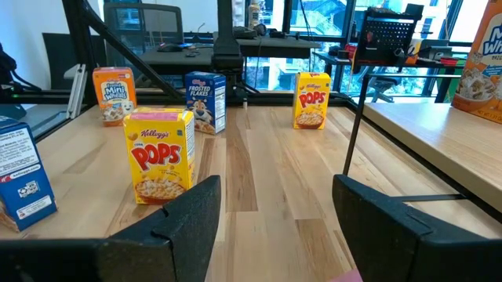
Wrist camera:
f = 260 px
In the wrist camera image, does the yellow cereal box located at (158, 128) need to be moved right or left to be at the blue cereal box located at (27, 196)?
Left.
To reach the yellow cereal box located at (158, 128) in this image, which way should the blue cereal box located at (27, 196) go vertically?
Up.
